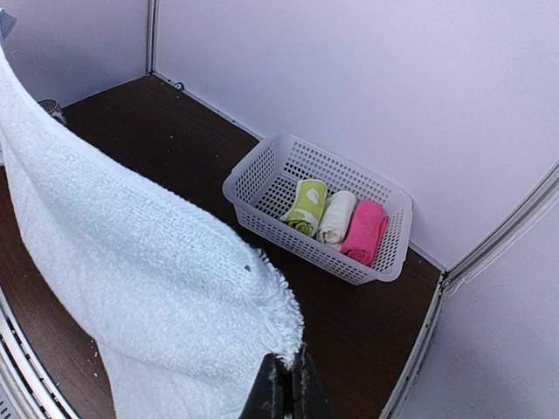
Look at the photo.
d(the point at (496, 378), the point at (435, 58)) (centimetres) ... 54
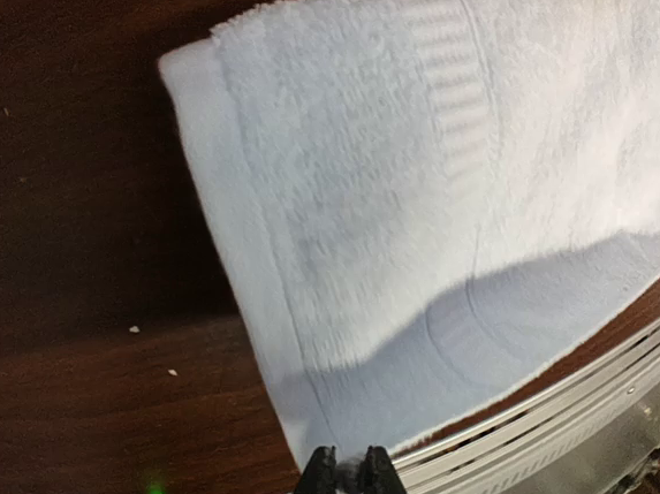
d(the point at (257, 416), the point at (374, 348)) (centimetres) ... 6
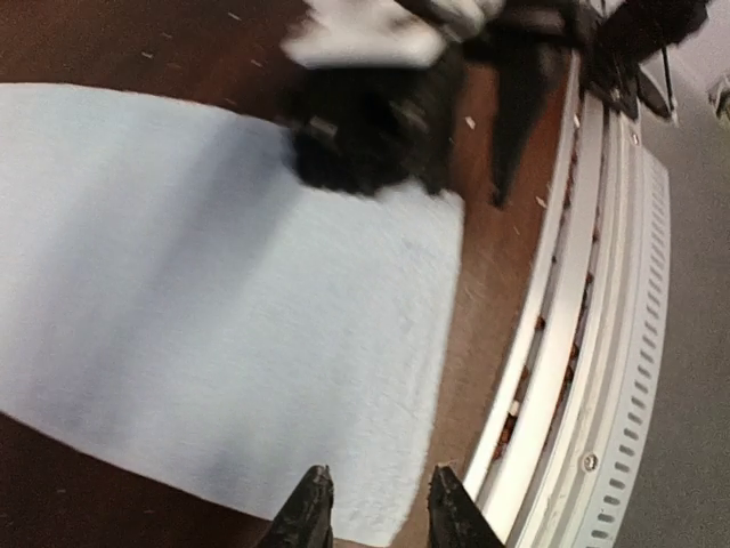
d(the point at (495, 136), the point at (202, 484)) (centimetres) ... 19
